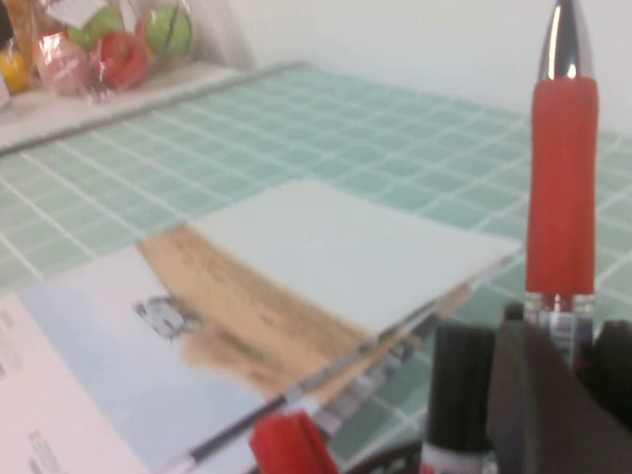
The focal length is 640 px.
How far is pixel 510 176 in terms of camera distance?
53.3 cm

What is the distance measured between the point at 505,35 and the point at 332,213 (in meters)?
0.292

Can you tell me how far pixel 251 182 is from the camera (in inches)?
22.52

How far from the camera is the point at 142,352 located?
0.369m

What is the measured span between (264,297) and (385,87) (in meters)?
0.457

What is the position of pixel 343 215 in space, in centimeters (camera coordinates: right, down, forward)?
(2.1, -1.7, 50.0)

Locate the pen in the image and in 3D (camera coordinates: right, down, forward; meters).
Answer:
(562, 169), at (0.045, -0.012, 0.118)

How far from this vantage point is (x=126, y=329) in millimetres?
392

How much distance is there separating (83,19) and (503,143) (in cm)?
55.4

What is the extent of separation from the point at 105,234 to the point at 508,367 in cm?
45.7

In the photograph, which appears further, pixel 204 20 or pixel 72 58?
pixel 204 20

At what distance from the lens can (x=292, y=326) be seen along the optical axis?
37.8 centimetres

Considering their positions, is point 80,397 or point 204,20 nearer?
point 80,397

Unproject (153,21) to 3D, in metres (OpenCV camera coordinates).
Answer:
(-0.223, -0.296, 0.891)

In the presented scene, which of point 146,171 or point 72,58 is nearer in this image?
point 146,171

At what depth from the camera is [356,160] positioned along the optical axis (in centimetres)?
59.3

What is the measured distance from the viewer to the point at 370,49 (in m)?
0.784

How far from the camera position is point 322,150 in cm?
62.6
